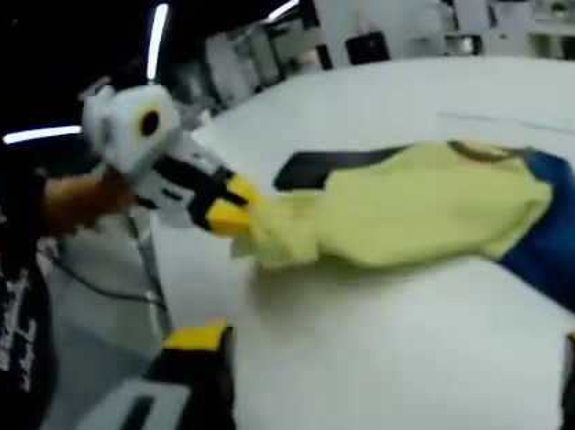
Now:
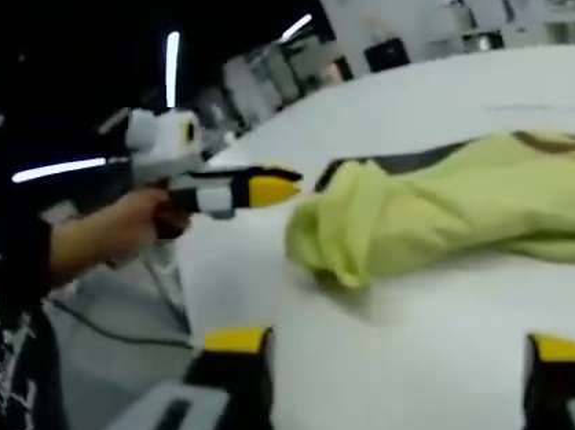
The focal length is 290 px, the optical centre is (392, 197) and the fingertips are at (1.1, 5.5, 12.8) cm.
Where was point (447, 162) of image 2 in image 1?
[389, 163]
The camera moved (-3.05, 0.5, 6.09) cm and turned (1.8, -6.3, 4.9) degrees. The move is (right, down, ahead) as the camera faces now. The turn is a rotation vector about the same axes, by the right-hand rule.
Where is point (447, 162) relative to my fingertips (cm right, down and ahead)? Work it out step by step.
Same point in image 1: (389, 163)
Lens distortion: small
Corrected for the turn = (389, 163) rotated by (-1.8, 6.3, -4.9) degrees = (418, 171)
Disparity in x = 418 - 447 = -29 px
Pixels from centre = 418 - 392 = 26 px
Depth = (focal length × move right - pixels from centre × move ahead) / disparity = (290 × (-3.05) - 26 × 6.09) / (-29) = (-884.5 - 158.34) / (-29) = -1042.84 / (-29) = 36.0 cm
Right of the camera = (x - centre x) × depth / focal length = (447 - 392) × 36.0 / 290 = 6.8 cm
Down from the camera = (y - centre y) × depth / focal length = (162 - 197) × 36.0 / 290 = -4.3 cm
From the fingertips = (right, down, depth) - fingertips = (6.8, -4.3, 36.0) - (1.1, 5.5, 12.8) = (5.7, -9.8, 23.2) cm
Would the fingertips close on that exact spot? no
